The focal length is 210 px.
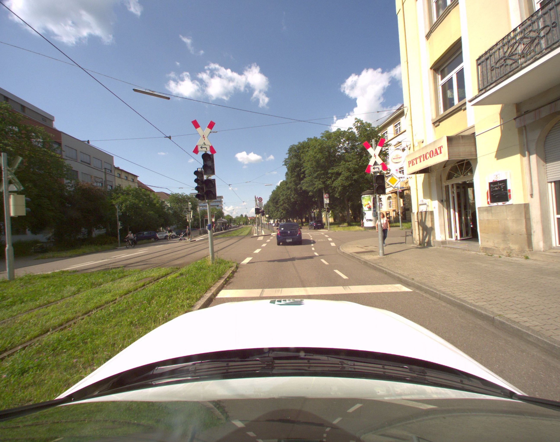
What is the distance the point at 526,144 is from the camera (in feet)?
18.0

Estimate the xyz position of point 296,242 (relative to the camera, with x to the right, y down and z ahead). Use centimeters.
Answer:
(82, 148, 1416)

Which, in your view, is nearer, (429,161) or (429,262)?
(429,262)

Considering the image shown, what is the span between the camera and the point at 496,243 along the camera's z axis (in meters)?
6.26

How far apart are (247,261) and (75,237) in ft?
96.8

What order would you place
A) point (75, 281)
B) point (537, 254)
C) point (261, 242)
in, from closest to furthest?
point (537, 254), point (75, 281), point (261, 242)

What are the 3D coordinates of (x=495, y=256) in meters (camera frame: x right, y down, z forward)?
(6.16, 1.05, 6.10)

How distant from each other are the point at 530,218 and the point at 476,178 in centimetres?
192

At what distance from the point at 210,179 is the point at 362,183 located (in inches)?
890

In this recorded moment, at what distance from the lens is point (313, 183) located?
28.9 meters

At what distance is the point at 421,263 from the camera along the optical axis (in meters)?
6.30

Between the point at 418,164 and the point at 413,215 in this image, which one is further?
the point at 413,215

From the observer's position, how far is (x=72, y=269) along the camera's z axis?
371 inches

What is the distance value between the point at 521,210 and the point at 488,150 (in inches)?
79.5

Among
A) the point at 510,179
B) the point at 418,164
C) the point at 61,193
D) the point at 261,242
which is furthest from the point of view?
the point at 61,193

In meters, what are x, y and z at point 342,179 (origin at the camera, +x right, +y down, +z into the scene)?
(6.84, -4.65, 24.37)

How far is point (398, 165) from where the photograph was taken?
10.4 meters

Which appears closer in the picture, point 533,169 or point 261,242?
point 533,169

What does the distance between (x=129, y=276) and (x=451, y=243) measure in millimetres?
11624

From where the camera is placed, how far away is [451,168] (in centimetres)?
832

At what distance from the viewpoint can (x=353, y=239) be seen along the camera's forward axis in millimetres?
15946

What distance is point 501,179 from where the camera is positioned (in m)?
6.05

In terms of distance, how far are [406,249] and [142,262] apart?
1174 cm
